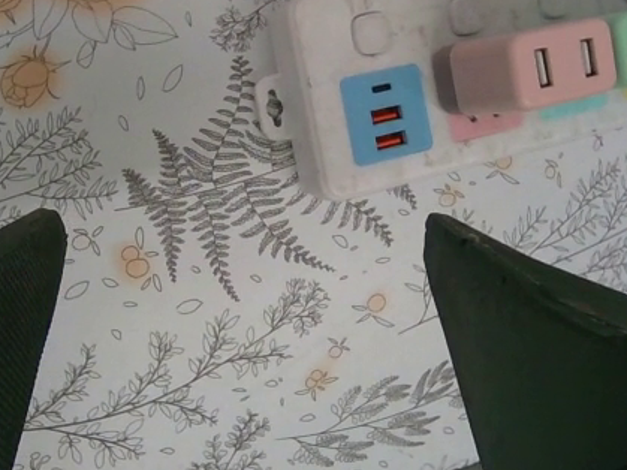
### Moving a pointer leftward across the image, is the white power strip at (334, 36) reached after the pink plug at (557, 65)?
yes

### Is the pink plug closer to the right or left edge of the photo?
right

